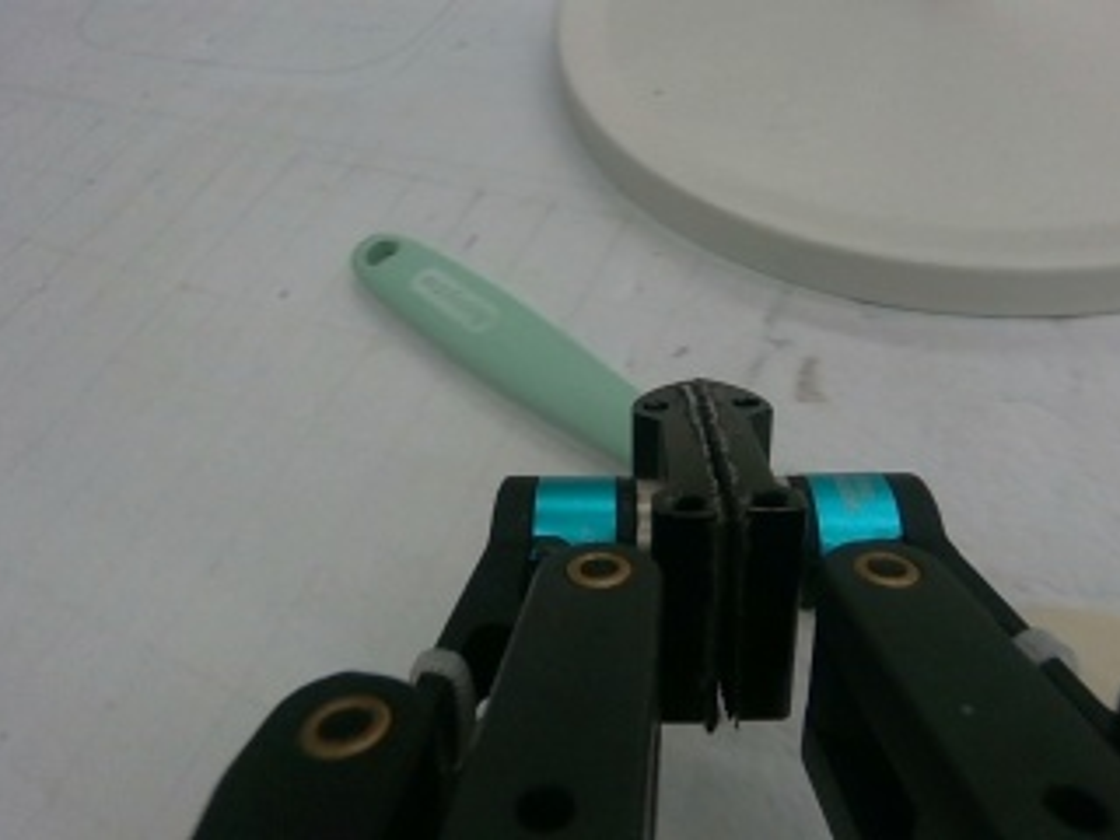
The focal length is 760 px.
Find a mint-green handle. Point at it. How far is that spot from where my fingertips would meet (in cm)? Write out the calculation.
Where the fingertips would meet: pixel (676, 462), depth ≈ 11.2 cm
Mint-green handle: pixel (463, 313), depth ≈ 15.5 cm
Ahead = object depth - fingertip depth = 15.5 - 11.2 = 4.3 cm
Right of the fingertips ≈ -4.0 cm
Down from the fingertips ≈ -2.8 cm
Total distance = √(ahead² + right² + down²) = √(4.3² + (-4.0)² + (-2.8)²) = 6.5 cm
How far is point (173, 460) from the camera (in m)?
0.153
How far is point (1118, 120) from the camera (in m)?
0.153
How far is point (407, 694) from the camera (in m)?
0.059
